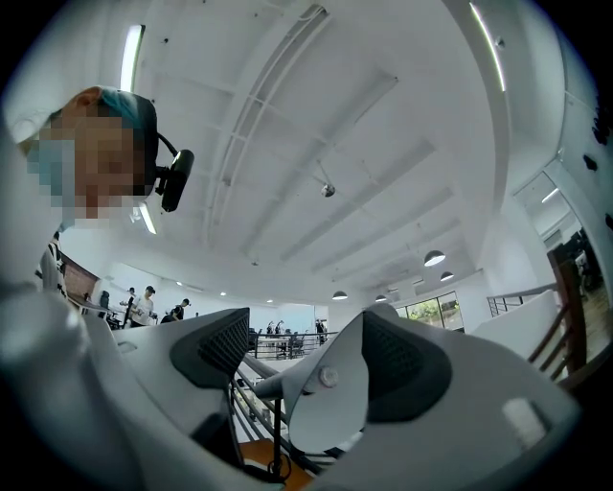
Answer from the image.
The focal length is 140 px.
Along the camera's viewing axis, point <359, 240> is 4.62 m out.
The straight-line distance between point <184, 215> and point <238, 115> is 3.15 m.
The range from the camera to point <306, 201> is 3.38 m.
